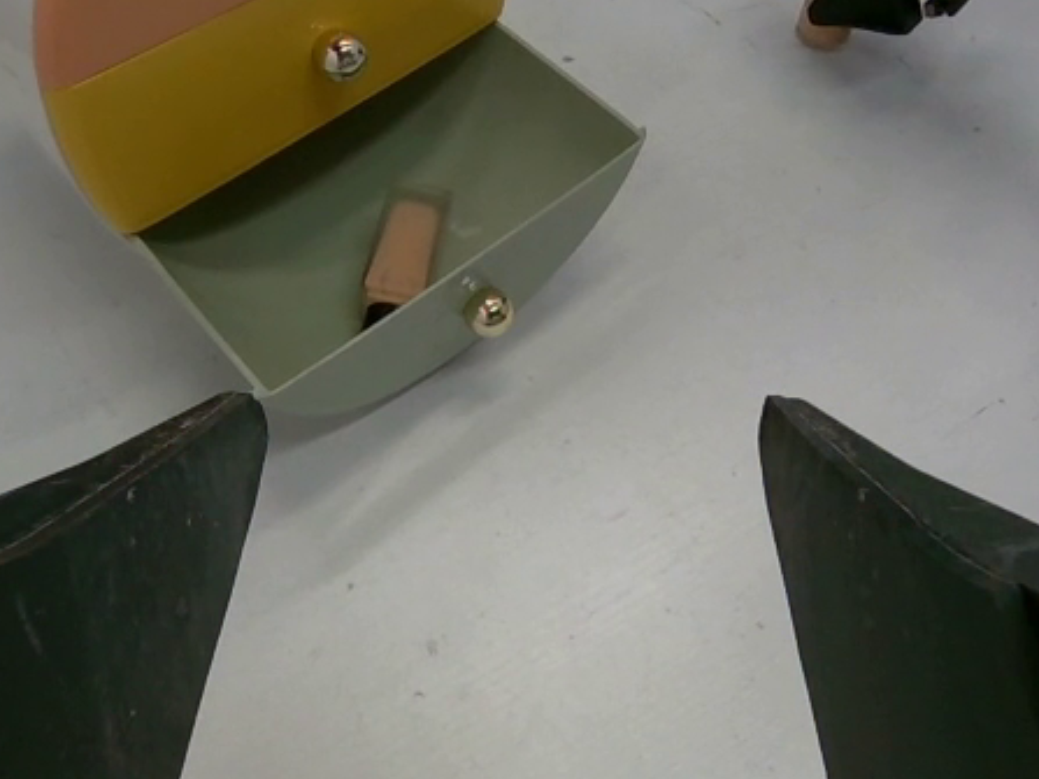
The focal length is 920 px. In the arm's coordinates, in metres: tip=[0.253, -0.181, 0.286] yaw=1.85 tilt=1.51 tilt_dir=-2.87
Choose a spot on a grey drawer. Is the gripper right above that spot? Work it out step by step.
Grey drawer: pixel (559, 163)
Where the gripper would land: (472, 748)
Error right in the picture ≈ 0.030 m
Error up in the picture ≈ 0.262 m
Picture right, in the arm's axes = (cos(yaw), sin(yaw)) = (cos(1.85), sin(1.85)) = (-0.276, 0.961)
Picture up, in the arm's axes = (-sin(yaw), cos(yaw)) = (-0.961, -0.276)
Move = error right · picture right + error up · picture up = 0.030 · (-0.276, 0.961) + 0.262 · (-0.961, -0.276) = (-0.260, -0.043) m
Target = tip + move = (0.253, -0.181) + (-0.260, -0.043) = (-0.007, -0.224) m
Length of the move = √((-0.260)² + (-0.043)²) = 0.264 m
Lined up (within 0.02 m)? 0.264 ≥ 0.02, so no
